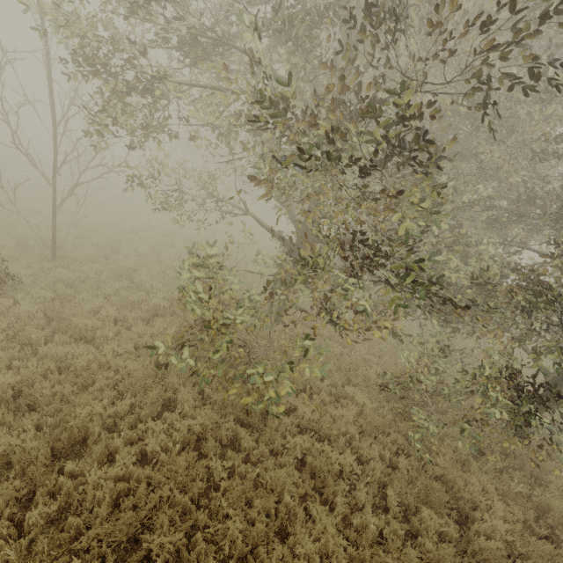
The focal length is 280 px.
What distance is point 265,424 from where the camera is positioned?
21.6ft

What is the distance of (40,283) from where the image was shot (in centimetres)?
882

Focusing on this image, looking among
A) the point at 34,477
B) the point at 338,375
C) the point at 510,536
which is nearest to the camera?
the point at 34,477

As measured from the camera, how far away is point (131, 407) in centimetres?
602

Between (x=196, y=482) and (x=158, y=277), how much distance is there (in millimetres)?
7384

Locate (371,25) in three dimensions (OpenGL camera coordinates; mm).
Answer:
(1091, 3103, -3406)

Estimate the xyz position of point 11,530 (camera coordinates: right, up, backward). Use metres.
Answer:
(-3.59, -3.32, -3.74)

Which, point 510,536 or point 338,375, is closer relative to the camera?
point 510,536

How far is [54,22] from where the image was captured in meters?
4.79

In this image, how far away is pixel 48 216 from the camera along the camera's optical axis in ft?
46.1

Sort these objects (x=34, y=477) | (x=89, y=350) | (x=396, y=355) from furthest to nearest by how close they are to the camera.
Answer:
(x=396, y=355), (x=89, y=350), (x=34, y=477)

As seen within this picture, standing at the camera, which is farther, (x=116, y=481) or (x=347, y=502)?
(x=347, y=502)

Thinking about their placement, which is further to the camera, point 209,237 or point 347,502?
point 209,237

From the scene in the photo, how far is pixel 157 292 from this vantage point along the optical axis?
955 centimetres

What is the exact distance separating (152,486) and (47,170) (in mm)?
29268

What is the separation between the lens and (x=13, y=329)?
7004mm

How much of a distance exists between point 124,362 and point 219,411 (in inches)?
107

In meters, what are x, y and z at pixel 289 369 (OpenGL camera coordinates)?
(0.14, -1.49, -4.79)

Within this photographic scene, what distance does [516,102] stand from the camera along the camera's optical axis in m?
6.80

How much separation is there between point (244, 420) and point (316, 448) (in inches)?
63.9

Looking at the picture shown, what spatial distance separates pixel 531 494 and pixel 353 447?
386 cm

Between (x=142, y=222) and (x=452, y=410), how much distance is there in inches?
674

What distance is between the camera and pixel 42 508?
401 cm
